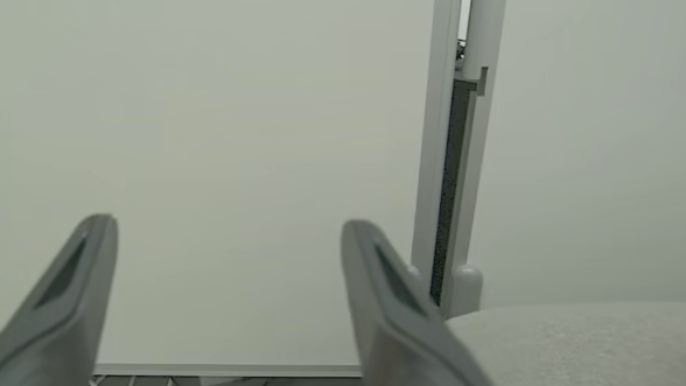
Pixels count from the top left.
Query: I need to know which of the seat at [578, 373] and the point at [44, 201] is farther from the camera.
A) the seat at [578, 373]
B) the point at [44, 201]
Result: B
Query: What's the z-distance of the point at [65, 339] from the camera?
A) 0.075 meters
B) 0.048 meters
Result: A
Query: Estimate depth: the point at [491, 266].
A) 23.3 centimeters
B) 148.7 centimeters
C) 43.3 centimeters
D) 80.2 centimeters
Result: D
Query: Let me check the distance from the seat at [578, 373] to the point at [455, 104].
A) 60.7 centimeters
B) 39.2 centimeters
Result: B
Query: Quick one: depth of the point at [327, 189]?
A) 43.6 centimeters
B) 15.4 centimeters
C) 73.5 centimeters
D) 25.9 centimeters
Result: C
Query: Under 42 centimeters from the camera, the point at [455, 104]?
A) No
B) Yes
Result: A
